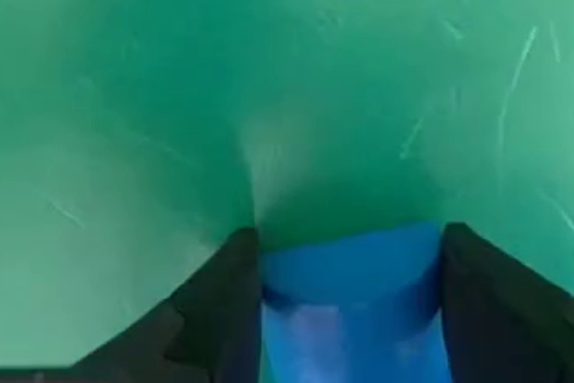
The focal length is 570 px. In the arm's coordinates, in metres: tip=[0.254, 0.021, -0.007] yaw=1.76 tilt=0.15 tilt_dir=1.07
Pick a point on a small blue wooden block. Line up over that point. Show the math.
Small blue wooden block: at (355, 336)
Where the gripper would land: (339, 251)
Gap right in the image ≈ 0.000 m
Gap up in the image ≈ -0.007 m
Image right, in the arm's axes = (cos(yaw), sin(yaw)) = (cos(1.76), sin(1.76)) = (-0.188, 0.982)
Image up, in the arm's axes = (-sin(yaw), cos(yaw)) = (-0.982, -0.188)
Move = gap right × image right + gap up × image up = 0.000 × (-0.188, 0.982) + (-0.007) × (-0.982, -0.188) = (0.007, 0.001) m
Target = tip + move = (0.254, 0.021) + (0.007, 0.001) = (0.261, 0.022) m
Distance to move = √(0.007² + 0.001²) = 0.007 m
Already lined up (within 0.02 m)? 0.007 < 0.02, so yes
